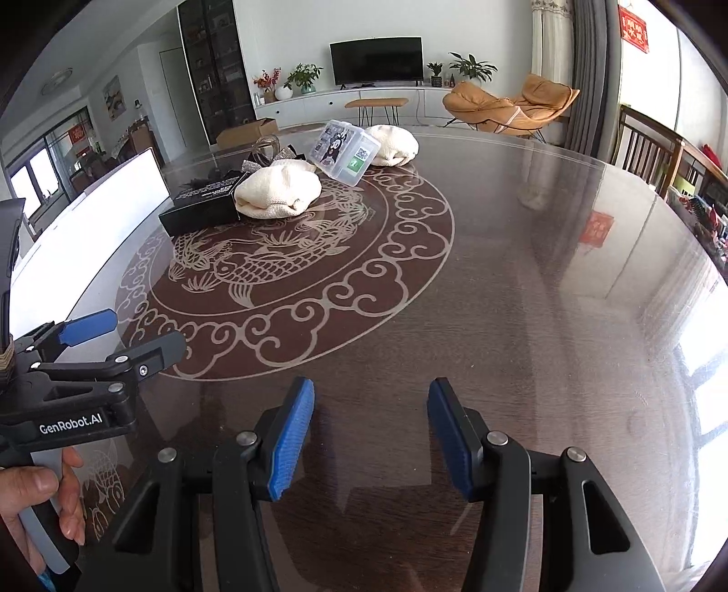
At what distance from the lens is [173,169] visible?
524 mm

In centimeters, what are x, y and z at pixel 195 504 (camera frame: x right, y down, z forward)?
(-5.2, 5.8, 5.7)

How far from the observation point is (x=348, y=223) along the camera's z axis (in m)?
0.228

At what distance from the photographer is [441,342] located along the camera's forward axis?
0.482 ft

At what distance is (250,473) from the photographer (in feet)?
0.209

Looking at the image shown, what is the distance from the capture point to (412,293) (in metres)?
0.171

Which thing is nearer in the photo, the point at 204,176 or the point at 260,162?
the point at 260,162

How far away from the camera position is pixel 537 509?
8.5 centimetres

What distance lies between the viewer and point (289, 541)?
0.287 ft

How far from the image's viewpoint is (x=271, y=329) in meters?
0.163

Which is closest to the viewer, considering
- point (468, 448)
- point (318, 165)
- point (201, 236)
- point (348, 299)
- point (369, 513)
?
point (468, 448)

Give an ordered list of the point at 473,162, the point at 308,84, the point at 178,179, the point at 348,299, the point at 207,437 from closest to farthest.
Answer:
1. the point at 207,437
2. the point at 348,299
3. the point at 473,162
4. the point at 178,179
5. the point at 308,84

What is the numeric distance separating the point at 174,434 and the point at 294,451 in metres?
0.094

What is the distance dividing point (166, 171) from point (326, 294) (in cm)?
73.7

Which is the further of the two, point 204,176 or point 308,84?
point 308,84

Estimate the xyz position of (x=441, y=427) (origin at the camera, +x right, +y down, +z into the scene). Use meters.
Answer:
(0.027, 0.043, 0.096)

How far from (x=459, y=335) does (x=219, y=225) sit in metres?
0.259

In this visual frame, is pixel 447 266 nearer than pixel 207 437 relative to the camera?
No

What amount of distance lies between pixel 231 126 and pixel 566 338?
12.234 feet

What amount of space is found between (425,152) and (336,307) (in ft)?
0.958

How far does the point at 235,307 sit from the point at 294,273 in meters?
0.049

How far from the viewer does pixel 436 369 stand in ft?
0.451

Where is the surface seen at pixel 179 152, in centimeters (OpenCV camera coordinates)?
(-306.7, -259.3, 322.2)
